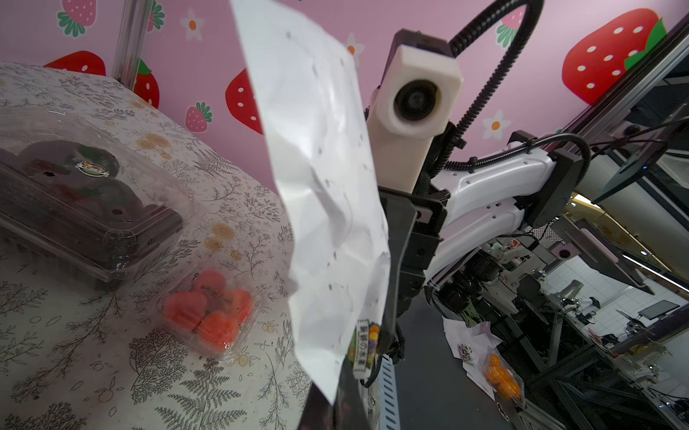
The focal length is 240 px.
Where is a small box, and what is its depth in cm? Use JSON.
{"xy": [209, 306], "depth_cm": 26.6}
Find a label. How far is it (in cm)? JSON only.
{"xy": [87, 167], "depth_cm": 25.2}
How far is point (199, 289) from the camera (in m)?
0.28
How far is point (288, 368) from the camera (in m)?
0.31
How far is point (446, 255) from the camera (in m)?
0.36
